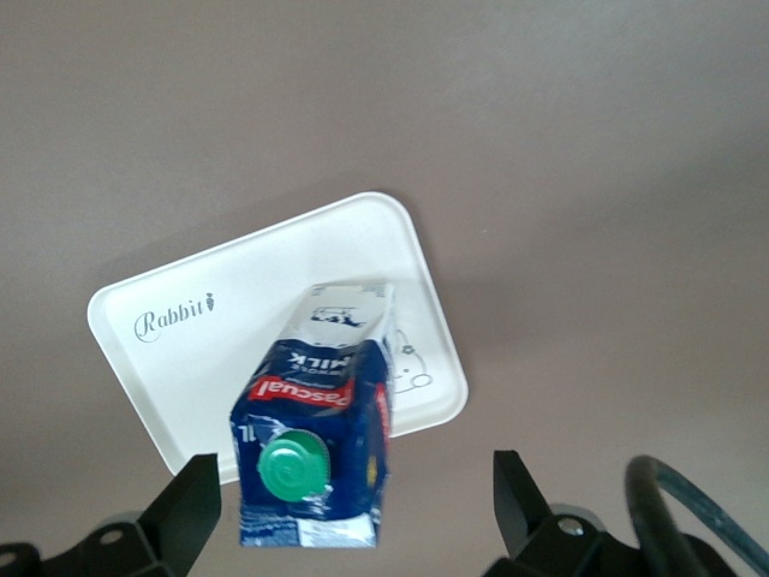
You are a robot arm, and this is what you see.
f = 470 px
Between saying the tray at column 185, row 329 is on the photo's right and saying it is on the photo's left, which is the mistake, the second or the first?
the first
With the gripper at the image centre, which of its sides is more likely to bump the tray at column 185, row 329, left or right?
left
